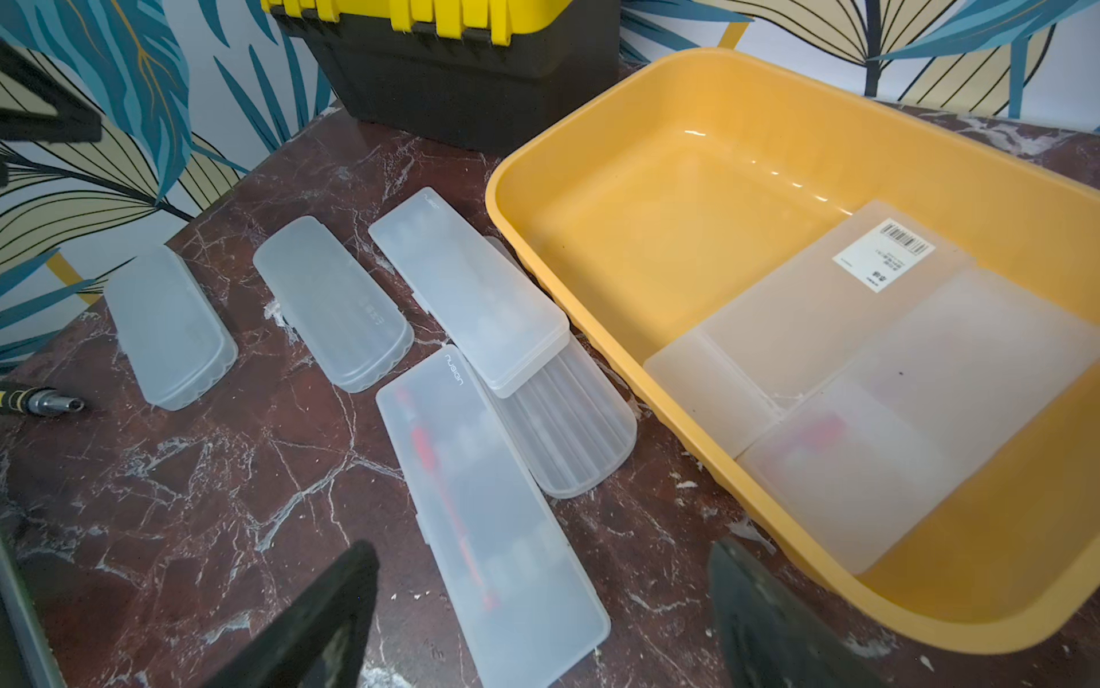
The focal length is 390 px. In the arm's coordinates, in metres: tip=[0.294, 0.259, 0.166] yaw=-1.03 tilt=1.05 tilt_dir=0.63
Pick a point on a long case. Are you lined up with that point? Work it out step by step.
Long case: at (487, 518)
Where the gripper would land if lowered vertically: (580, 587)
Offset right in the image: about -0.055 m
Offset up in the image: about 0.033 m
Image right, in the arm's axes = (cos(yaw), sin(yaw)) = (cos(-1.03), sin(-1.03)) = (0.515, -0.857)
Image up, in the arm's axes = (-sin(yaw), cos(yaw)) = (0.857, 0.515)
Move = offset right * image right + offset up * image up = -0.055 * (0.515, -0.857) + 0.033 * (0.857, 0.515) = (0.000, 0.064) m
New position = tip + move = (0.294, 0.259) + (0.000, 0.064) = (0.294, 0.323) m
Length of the move = sqrt(0.000^2 + 0.064^2) = 0.064 m
Lined up (within 0.02 m)? 0.064 >= 0.02, so no
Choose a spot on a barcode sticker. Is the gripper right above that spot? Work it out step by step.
Barcode sticker: at (884, 255)
Where the gripper would land if lowered vertically: (580, 587)
Offset right in the image: about 0.208 m
Offset up in the image: about 0.174 m
Image right, in the arm's axes = (cos(yaw), sin(yaw)) = (cos(-1.03), sin(-1.03)) = (0.515, -0.857)
Image up, in the arm's axes = (-sin(yaw), cos(yaw)) = (0.857, 0.515)
Move = offset right * image right + offset up * image up = 0.208 * (0.515, -0.857) + 0.174 * (0.857, 0.515) = (0.256, -0.089) m
New position = tip + move = (0.294, 0.259) + (0.256, -0.089) = (0.550, 0.170) m
Length of the move = sqrt(0.256^2 + (-0.089)^2) = 0.271 m
Lined up (within 0.02 m)? 0.271 >= 0.02, so no
